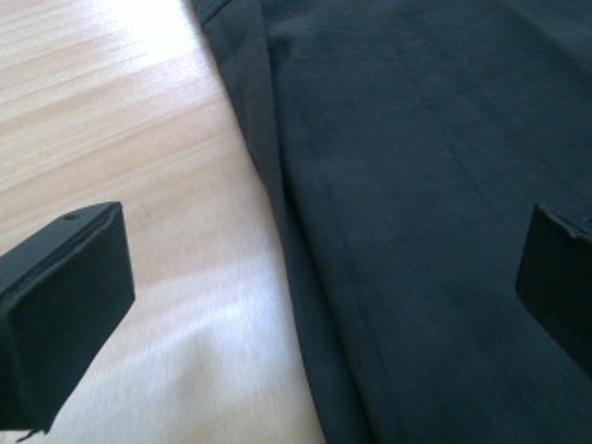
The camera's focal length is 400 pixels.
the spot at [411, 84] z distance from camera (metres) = 0.18
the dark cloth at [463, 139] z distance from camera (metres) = 0.17
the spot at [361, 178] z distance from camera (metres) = 0.16
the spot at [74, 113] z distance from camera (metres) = 0.18
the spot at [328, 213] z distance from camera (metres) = 0.15
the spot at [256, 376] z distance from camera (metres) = 0.14
